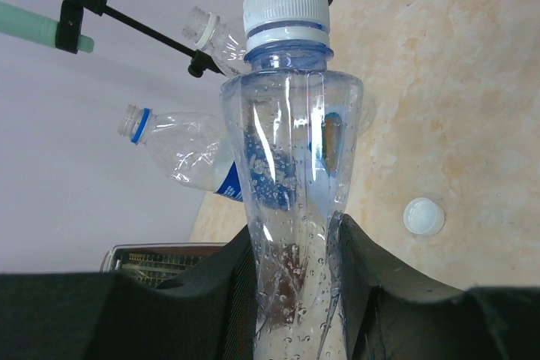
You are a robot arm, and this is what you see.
Reading this image like a line of English text, which would you reach first, the white cap at (424, 215) or the bottle at (183, 136)? Return JSON.
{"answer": "the bottle"}
From the camera's viewpoint, would 'go left of the white cap at (424, 215)' be a good hint for finding the bottle at (183, 136)? Return JSON.
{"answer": "yes"}
If objects were handed over in order from the top of the image to the bottom, which of the bottle at (183, 136) or the white cap at (424, 215) would be handed over last? Return JSON.
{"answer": "the white cap"}
